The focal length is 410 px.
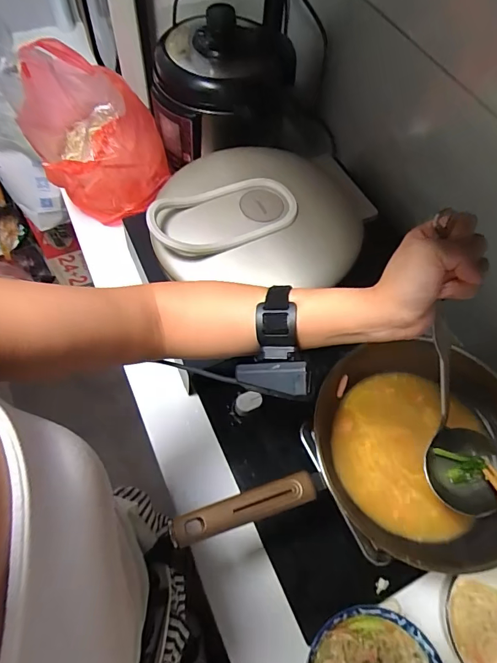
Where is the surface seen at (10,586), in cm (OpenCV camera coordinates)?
(-12.2, 13.0, 21.3)

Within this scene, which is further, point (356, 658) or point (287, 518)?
point (287, 518)

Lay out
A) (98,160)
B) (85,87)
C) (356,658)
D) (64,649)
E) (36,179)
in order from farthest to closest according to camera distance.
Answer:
(36,179), (85,87), (98,160), (356,658), (64,649)

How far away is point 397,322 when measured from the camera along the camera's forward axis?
1.098ft

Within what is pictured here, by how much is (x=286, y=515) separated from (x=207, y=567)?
13.8 centimetres

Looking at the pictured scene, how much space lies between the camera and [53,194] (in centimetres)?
122.0

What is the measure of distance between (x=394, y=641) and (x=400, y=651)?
0.039ft

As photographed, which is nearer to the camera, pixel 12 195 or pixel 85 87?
pixel 85 87

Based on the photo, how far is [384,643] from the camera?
52.0 centimetres

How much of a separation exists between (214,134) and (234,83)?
0.324 ft

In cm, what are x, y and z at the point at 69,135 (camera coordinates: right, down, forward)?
(-40.7, -44.5, 94.3)

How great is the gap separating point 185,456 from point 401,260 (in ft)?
1.572

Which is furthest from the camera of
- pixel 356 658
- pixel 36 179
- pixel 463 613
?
pixel 36 179

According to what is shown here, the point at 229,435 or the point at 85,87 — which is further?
the point at 85,87

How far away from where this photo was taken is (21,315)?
0.947 ft

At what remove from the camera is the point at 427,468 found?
48.3cm

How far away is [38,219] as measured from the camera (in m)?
1.319

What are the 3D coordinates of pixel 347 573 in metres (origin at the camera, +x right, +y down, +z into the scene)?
(0.146, 0.355, 0.608)

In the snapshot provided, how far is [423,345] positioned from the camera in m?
0.632

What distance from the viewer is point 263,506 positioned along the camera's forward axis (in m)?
0.475

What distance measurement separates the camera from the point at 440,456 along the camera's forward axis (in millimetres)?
480

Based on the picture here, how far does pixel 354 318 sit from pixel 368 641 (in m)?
0.440

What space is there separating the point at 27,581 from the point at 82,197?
30.60 inches
